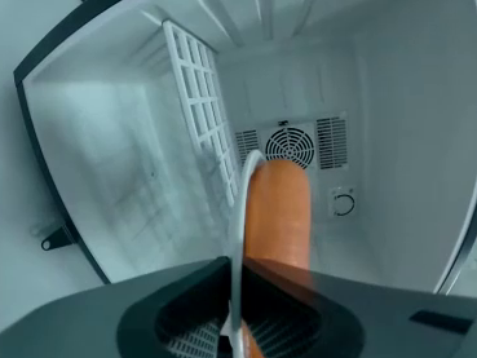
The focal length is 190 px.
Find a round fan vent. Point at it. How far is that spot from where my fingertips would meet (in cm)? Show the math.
Where the fingertips would meet: pixel (244, 250), depth ≈ 11.0 cm
Round fan vent: pixel (288, 142), depth ≈ 32.0 cm
Ahead = object depth − fingertip depth = 32.0 − 11.0 = 21.0 cm
Right of the fingertips ≈ 8.9 cm
Down from the fingertips ≈ -8.4 cm
Distance = √(ahead² + right² + down²) = √(21.0² + 8.9² + (-8.4)²) = 24.3 cm
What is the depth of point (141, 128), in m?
0.330
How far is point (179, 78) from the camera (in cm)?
15.1
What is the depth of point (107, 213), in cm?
24.6
